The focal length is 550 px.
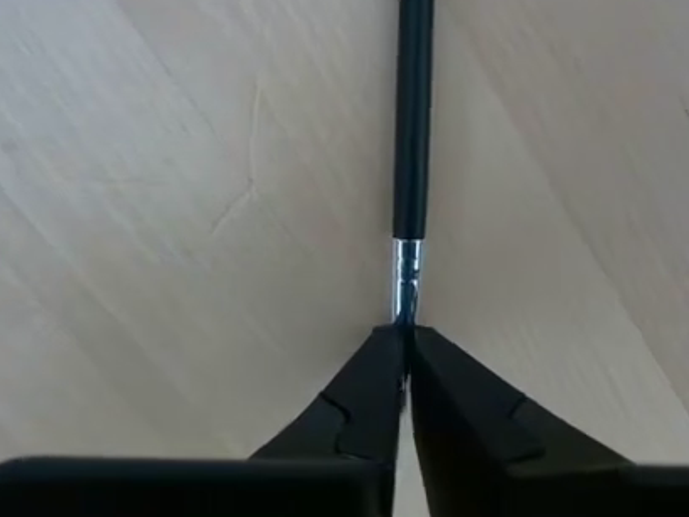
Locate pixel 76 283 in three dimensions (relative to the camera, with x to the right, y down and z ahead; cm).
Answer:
(-4.9, 0.5, 10.0)

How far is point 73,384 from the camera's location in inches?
4.14

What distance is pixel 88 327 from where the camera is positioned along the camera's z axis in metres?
0.10

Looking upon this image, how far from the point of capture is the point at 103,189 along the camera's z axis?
96 mm

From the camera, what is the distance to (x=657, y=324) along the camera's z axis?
4.15 inches

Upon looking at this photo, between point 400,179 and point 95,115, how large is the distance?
0.05 meters

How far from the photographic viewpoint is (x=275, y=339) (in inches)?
4.09

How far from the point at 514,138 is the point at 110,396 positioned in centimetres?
9.0

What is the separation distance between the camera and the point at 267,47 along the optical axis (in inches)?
3.56

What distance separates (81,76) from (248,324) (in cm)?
5.1

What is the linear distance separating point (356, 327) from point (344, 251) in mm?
15

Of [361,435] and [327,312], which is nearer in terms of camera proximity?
[361,435]

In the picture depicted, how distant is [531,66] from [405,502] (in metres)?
0.09

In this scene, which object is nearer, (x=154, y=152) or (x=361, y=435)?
(x=361, y=435)

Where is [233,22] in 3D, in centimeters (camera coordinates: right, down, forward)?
(-1.8, -3.9, 8.9)

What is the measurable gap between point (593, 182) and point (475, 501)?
0.06 metres

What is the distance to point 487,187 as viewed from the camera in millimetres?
97

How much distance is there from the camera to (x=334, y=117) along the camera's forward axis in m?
0.09

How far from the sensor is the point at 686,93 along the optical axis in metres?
0.09

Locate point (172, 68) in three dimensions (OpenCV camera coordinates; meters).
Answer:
(-0.029, -0.032, 0.091)

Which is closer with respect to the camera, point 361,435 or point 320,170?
point 361,435
